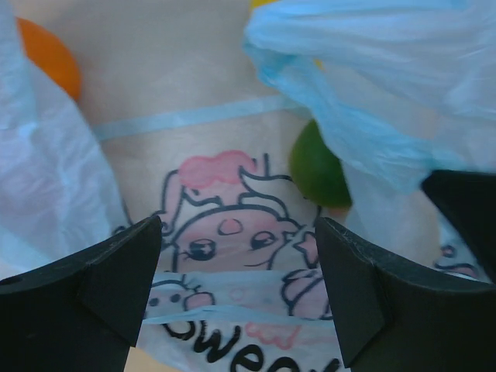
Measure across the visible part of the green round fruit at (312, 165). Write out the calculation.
Real size ≈ 6.1 cm
Edges: (297, 139), (339, 209)
Size in pixels = √((339 - 297)² + (209 - 139)²) = 82 px
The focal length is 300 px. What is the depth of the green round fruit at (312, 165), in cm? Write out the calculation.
Depth = focal length · real size / size in pixels = 300 · 6.1 / 82 = 22.3 cm
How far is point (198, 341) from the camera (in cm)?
20.5
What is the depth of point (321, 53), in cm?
13.4
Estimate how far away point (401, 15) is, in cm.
12.2
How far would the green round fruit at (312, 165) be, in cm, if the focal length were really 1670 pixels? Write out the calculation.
Depth = focal length · real size / size in pixels = 1670 · 6.1 / 82 = 124.2 cm
